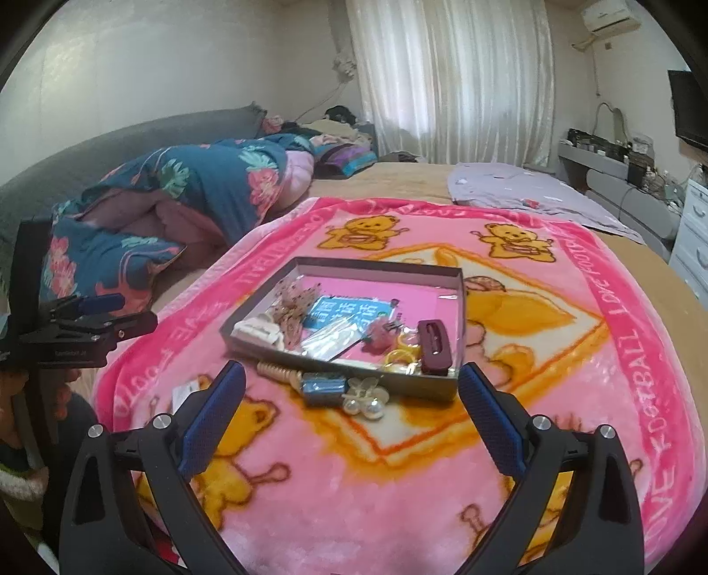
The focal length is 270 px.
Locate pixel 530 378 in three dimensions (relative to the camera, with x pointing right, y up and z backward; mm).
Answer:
(213, -104, -258)

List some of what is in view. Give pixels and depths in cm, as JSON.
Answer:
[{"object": "pearls", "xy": [363, 405], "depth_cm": 25.1}]

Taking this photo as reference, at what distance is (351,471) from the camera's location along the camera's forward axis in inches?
7.97

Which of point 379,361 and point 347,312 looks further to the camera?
point 347,312

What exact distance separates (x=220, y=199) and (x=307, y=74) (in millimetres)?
2726

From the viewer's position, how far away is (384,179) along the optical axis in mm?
1216

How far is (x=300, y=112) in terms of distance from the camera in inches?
96.45

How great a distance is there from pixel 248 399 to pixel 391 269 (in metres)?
0.302

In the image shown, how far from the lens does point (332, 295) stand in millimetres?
446

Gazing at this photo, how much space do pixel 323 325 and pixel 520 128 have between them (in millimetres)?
2901

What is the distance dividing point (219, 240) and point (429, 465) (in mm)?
705

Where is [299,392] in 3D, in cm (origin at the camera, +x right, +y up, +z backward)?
(-5.6, -11.0, -27.6)

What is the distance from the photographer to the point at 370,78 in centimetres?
214.6

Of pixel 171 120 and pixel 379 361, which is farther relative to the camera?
pixel 171 120

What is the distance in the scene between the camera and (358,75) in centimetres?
216.5

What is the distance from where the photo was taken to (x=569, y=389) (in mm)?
228

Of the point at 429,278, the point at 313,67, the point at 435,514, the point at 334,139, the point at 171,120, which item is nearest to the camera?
the point at 435,514

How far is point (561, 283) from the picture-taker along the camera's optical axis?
39.6 centimetres
